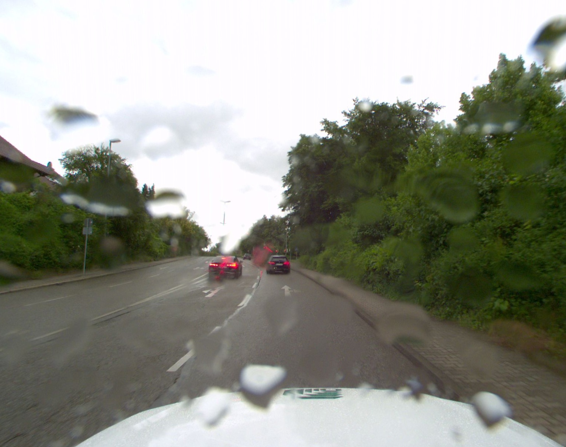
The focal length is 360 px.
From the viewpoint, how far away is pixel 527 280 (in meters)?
5.51

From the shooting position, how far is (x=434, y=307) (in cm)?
825

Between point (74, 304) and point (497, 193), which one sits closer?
point (497, 193)

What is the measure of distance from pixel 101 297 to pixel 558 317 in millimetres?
13714

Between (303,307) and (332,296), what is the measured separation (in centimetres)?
265

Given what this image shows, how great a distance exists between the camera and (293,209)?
43899mm

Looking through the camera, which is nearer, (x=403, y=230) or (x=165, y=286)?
(x=403, y=230)

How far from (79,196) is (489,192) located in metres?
31.2

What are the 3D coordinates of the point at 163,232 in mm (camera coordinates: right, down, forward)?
(-25386, 2212, 79569)

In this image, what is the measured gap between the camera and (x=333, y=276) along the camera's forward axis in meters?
23.0

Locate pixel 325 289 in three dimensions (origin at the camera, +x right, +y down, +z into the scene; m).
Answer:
(1.88, 2.83, 15.06)

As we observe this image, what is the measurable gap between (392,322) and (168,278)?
17.9 m

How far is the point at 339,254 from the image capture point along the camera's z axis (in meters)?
24.9

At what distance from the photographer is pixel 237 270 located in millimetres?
21594

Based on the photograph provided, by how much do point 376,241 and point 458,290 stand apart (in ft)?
27.4

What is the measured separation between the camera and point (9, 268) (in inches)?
726

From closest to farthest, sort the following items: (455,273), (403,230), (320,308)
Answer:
1. (455,273)
2. (320,308)
3. (403,230)

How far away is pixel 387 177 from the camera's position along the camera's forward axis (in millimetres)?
31793

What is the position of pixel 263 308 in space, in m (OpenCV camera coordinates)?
(-0.51, 2.38, 9.95)

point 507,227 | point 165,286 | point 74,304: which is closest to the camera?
point 507,227

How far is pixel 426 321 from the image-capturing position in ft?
23.9

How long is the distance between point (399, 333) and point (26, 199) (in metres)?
24.7

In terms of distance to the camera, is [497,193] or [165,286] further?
[165,286]
